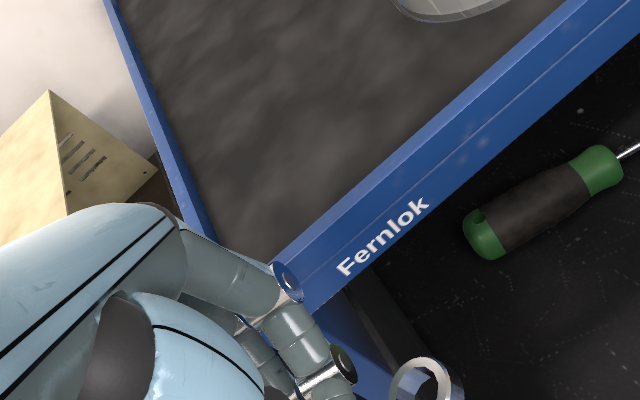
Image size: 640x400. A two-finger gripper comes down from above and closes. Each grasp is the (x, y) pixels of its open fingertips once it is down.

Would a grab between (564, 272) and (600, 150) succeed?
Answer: No

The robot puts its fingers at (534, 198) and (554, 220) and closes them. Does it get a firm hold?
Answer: No

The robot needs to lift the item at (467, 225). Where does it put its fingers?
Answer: [[525, 176], [576, 238]]

